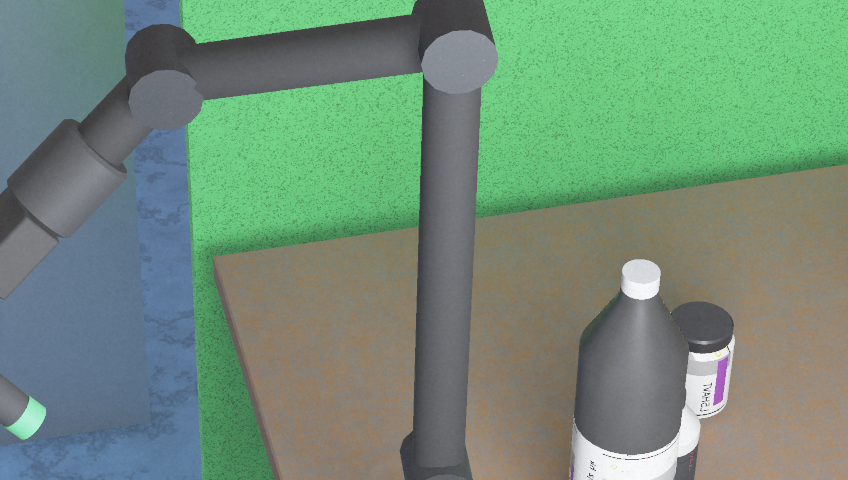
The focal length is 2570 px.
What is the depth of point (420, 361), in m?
1.96
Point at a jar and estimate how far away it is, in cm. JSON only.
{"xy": [706, 355], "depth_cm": 228.4}
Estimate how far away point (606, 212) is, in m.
2.57
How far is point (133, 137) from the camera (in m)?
1.85
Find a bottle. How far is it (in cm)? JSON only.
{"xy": [630, 385], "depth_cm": 202.7}
